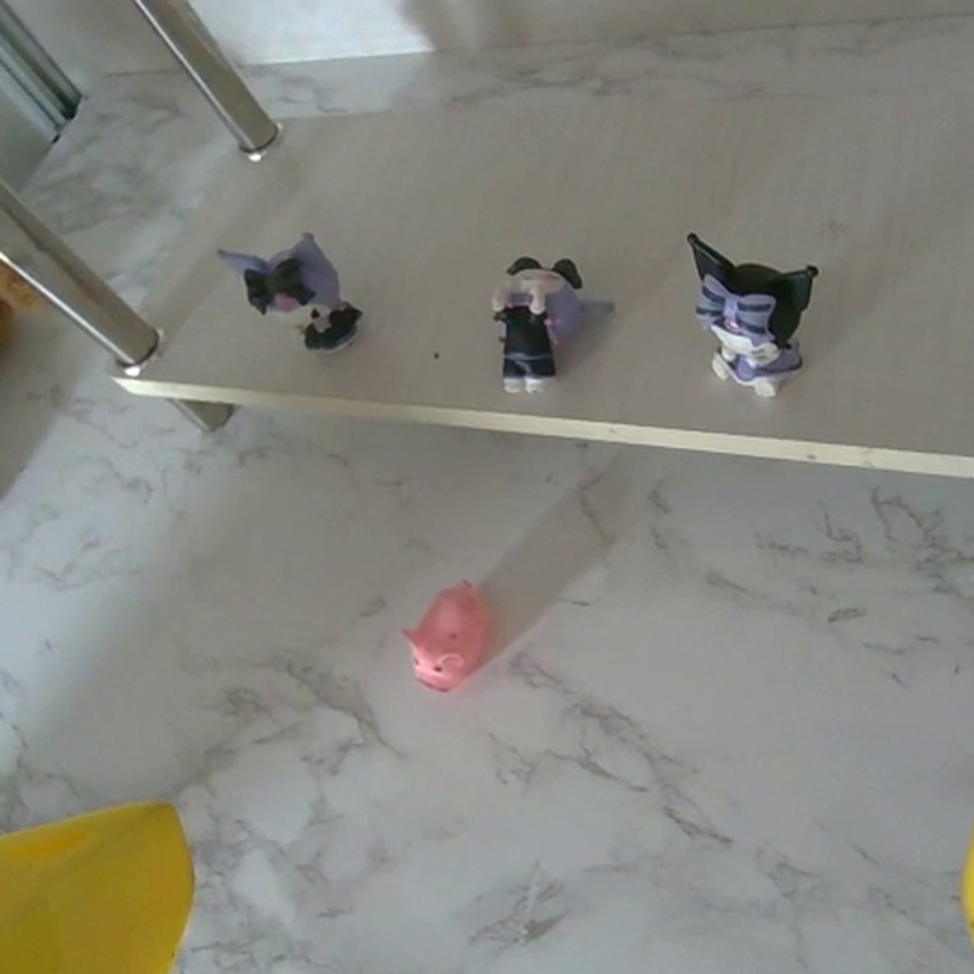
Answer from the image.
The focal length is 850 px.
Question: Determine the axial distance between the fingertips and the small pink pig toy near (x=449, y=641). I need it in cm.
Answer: Around 25.2 cm

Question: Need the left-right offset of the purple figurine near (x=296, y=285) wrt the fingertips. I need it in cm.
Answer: Left: 12.5 cm

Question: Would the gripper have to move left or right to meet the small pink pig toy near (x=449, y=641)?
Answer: Left

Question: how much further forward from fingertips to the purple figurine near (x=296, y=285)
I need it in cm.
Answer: Around 31.3 cm

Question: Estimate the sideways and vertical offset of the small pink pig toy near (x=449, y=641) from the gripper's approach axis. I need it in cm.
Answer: Left: 5.7 cm and down: 13.3 cm

